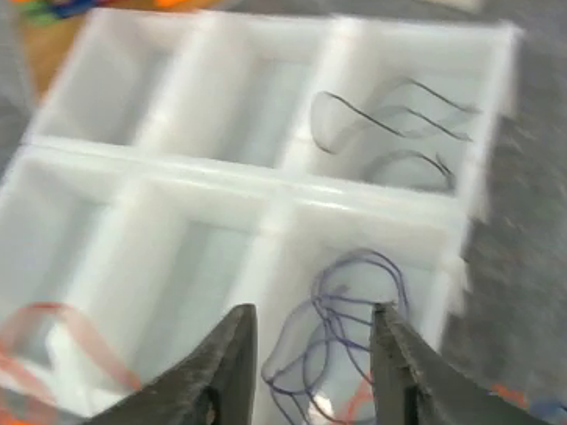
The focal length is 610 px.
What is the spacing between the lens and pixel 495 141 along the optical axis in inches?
17.72

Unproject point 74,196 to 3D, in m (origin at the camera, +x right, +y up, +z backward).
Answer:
(-0.184, 0.014, -0.550)

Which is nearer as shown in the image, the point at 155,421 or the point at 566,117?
the point at 155,421

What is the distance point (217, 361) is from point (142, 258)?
1.195 ft

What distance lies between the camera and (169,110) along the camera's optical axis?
1.538 feet

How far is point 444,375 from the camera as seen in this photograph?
96mm

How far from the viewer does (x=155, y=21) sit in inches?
22.61

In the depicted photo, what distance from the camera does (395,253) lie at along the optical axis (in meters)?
0.417

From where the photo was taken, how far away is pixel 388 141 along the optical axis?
1.564 feet

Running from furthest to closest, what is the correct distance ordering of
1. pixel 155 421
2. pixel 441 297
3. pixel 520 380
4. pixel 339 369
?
1. pixel 339 369
2. pixel 520 380
3. pixel 441 297
4. pixel 155 421

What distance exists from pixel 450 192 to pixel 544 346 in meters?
0.126

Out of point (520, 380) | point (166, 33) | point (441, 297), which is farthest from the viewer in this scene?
point (166, 33)

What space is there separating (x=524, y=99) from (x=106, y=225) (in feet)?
1.058

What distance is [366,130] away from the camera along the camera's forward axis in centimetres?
48.0

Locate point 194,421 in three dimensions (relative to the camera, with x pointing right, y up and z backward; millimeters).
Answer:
(-12, -28, -82)

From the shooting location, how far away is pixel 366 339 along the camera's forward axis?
41.2cm

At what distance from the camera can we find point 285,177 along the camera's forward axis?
15.93 inches

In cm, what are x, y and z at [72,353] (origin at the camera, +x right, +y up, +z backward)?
(-14.2, -9.6, -41.7)

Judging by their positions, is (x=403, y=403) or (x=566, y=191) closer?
(x=403, y=403)

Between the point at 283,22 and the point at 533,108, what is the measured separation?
0.699ft

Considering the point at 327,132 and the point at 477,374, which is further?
the point at 327,132

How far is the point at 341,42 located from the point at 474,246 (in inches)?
6.77

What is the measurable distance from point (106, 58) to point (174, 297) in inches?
8.94
